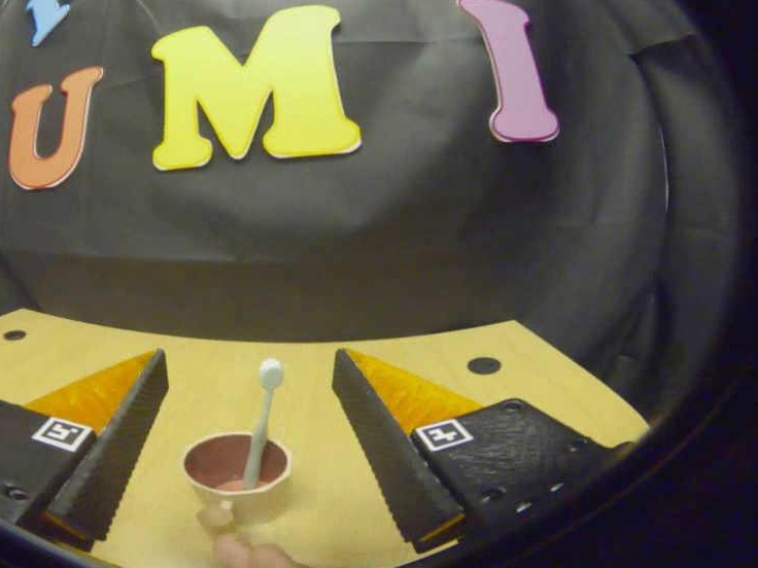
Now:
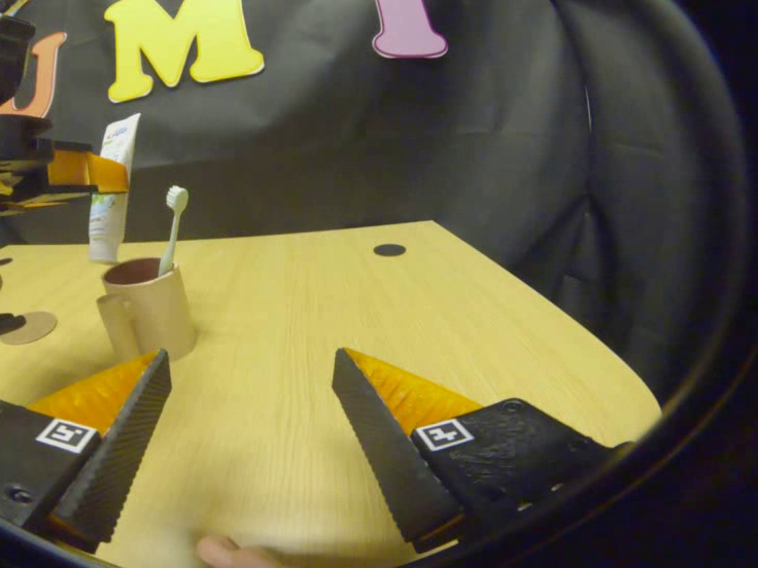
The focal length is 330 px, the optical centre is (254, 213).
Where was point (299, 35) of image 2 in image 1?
[403, 105]
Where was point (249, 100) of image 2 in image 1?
[340, 187]
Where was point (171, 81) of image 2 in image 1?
[237, 151]
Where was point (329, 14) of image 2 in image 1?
[439, 80]
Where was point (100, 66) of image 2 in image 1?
[144, 118]
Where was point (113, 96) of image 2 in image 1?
[159, 161]
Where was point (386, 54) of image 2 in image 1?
[504, 137]
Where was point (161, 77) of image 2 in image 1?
[223, 143]
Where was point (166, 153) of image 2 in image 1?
[228, 246]
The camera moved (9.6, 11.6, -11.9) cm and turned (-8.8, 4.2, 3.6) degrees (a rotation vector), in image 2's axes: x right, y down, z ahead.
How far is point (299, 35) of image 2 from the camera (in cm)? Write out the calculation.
In image 1: (403, 105)
Lens distortion: too large to triangulate
Depth by eye ~ 53.5 cm
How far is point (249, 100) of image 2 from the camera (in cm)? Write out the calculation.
In image 1: (340, 187)
Lens distortion: too large to triangulate
Depth by eye ~ 58.6 cm
